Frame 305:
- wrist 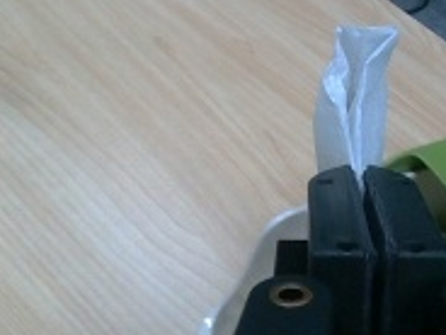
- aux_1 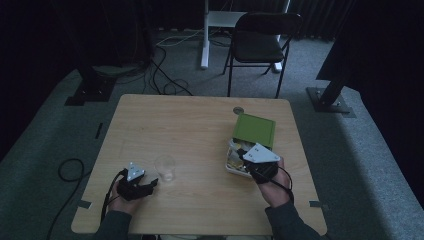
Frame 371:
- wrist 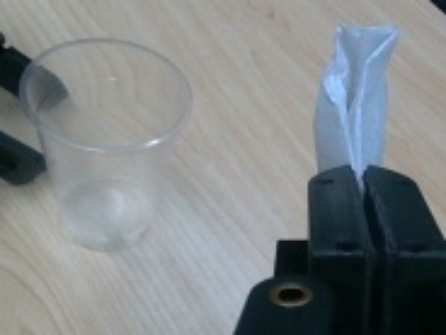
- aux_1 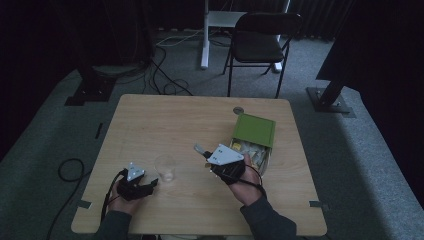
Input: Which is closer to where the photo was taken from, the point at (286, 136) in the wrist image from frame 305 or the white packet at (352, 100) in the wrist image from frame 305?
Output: the white packet at (352, 100) in the wrist image from frame 305
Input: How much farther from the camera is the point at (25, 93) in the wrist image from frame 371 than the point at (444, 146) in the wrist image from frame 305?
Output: 1.4in
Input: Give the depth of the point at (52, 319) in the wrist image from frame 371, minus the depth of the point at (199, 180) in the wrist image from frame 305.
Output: -2.6in
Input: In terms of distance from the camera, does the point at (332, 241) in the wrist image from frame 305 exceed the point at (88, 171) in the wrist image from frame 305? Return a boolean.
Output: false
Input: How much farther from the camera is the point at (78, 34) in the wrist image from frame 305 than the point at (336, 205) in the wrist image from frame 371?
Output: 12.0in
